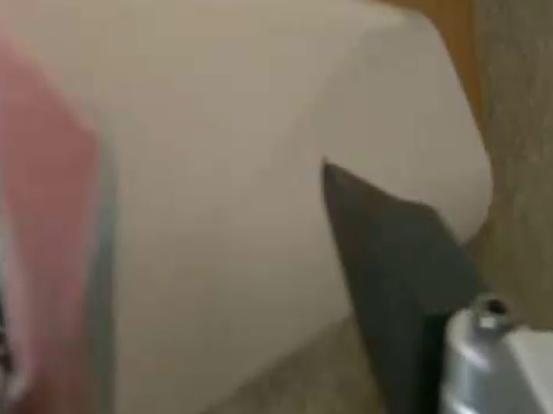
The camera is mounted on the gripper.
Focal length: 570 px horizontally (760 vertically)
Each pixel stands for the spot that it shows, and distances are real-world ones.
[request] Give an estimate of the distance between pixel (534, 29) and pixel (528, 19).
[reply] 0.5 inches
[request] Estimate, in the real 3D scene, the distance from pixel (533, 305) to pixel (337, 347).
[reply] 7.6 inches
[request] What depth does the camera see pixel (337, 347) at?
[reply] 25.4 inches
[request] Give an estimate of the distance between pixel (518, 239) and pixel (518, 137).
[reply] 3.1 inches
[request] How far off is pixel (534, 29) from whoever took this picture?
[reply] 24.4 inches
